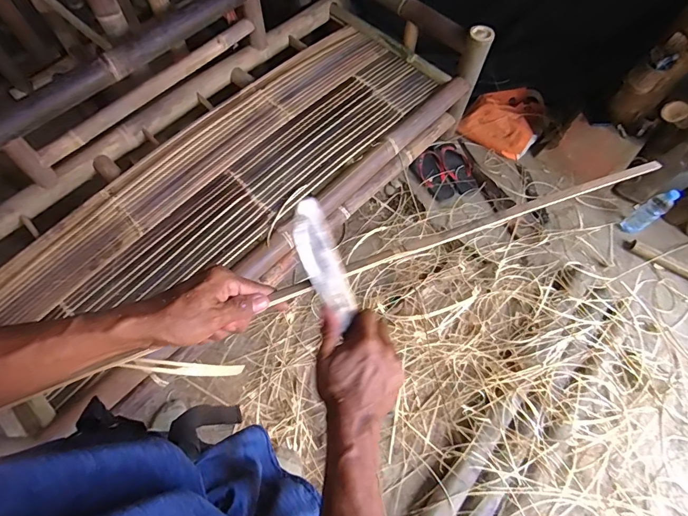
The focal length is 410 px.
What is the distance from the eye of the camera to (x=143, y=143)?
4.314 feet

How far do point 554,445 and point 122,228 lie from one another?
1.32m

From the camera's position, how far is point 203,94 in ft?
4.43

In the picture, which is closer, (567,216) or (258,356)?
(258,356)

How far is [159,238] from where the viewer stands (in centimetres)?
114.1

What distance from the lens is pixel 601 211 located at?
145.1 centimetres

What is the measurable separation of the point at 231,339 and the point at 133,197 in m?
0.53

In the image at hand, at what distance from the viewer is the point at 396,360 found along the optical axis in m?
0.46

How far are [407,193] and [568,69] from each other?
0.68 metres

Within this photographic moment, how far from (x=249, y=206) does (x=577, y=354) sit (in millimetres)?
1028

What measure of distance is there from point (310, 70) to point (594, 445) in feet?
4.58

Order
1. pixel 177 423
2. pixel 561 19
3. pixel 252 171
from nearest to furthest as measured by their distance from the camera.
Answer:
pixel 177 423, pixel 252 171, pixel 561 19

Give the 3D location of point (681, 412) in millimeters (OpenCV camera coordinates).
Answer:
(991, 454, 1197)

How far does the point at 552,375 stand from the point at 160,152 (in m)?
1.32

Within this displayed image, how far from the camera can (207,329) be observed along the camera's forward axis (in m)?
0.39

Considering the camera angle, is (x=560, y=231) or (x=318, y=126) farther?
(x=560, y=231)

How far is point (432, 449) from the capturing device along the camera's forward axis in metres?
1.16

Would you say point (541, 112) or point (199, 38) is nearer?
point (199, 38)

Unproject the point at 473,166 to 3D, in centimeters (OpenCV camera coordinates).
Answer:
(48.1, -34.0, 151.5)

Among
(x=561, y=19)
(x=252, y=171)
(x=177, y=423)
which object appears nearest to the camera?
(x=177, y=423)

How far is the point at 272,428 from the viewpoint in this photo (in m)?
1.23

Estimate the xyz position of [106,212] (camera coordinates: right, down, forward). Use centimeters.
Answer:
(-67.2, -12.7, 115.3)

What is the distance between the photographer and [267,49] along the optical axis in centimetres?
139.2
